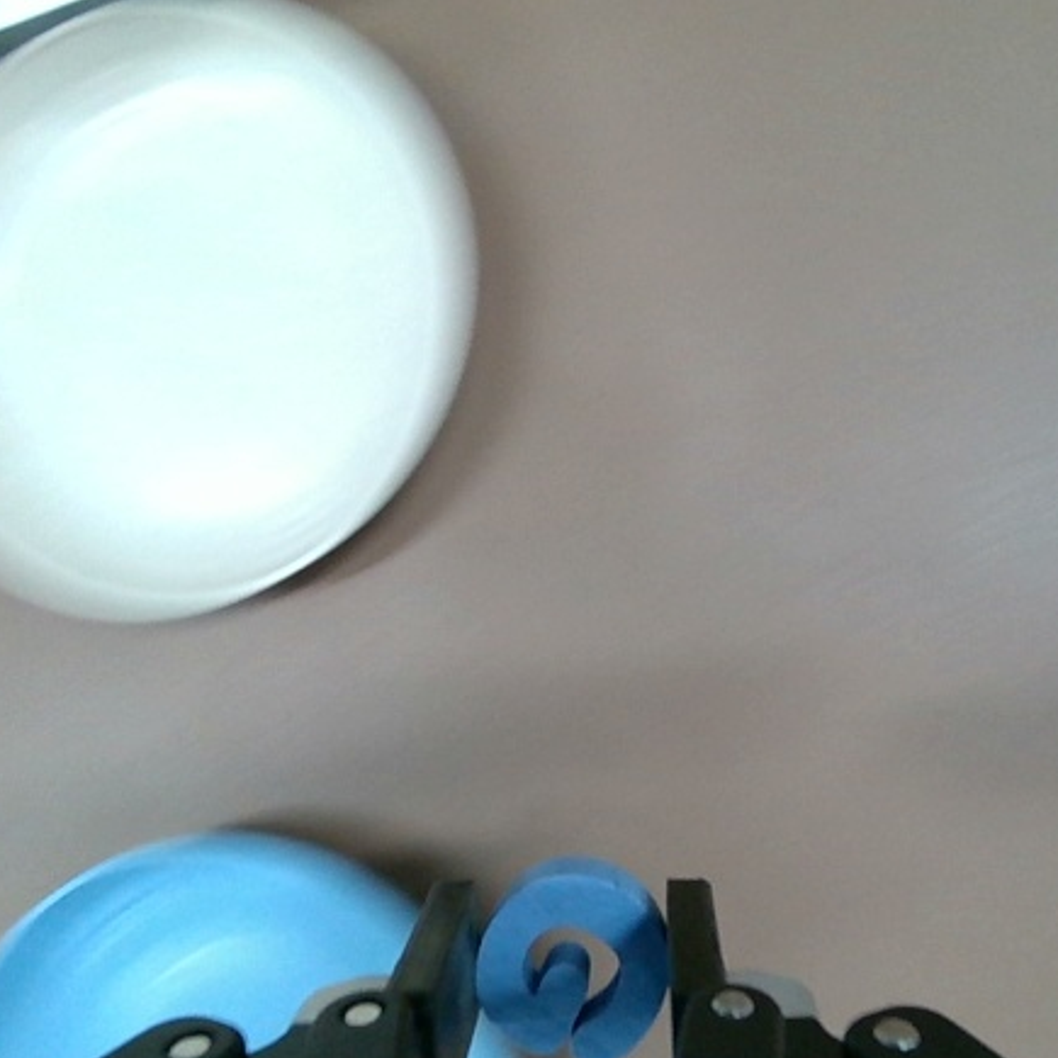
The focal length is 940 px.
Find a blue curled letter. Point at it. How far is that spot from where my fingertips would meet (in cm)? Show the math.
Where the fingertips would meet: pixel (571, 925), depth ≈ 16.4 cm
Blue curled letter: pixel (570, 964), depth ≈ 14.9 cm
Forward = object depth − fingertip depth = 14.9 − 16.4 = -1.5 cm
Right of the fingertips ≈ 0.1 cm
Down from the fingertips ≈ 0.1 cm
Distance = √(forward² + right² + down²) = √((-1.5)² + 0.1² + 0.1²) = 1.5 cm
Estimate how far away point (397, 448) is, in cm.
30.5
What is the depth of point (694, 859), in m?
0.297
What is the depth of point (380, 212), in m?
0.312
